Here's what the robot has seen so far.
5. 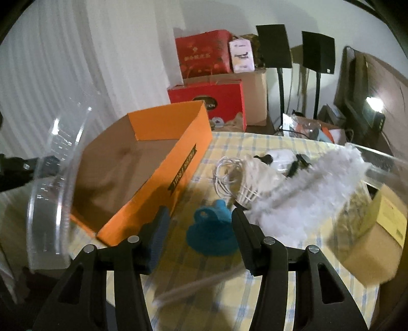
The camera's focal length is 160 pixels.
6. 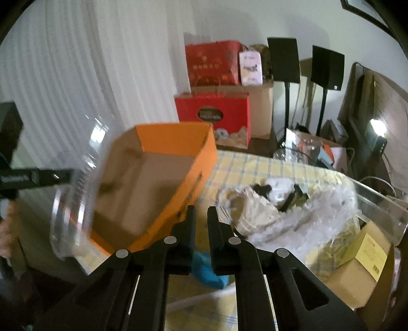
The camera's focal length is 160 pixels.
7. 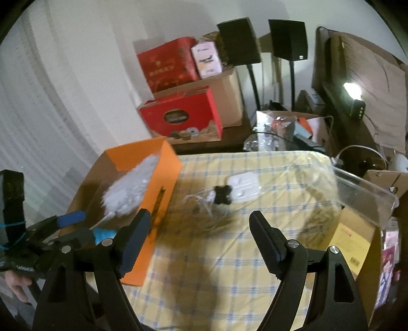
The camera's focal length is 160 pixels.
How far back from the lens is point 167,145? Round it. 0.33 m.
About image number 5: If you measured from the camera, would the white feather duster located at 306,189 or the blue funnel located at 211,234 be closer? The white feather duster.
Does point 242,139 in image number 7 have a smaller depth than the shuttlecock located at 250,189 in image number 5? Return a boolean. False
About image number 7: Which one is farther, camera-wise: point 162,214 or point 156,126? Point 156,126.
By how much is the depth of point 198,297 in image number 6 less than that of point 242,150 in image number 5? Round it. 0.14 m.
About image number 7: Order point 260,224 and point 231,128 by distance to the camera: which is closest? Point 260,224.
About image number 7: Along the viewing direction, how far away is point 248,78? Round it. 0.82 m.
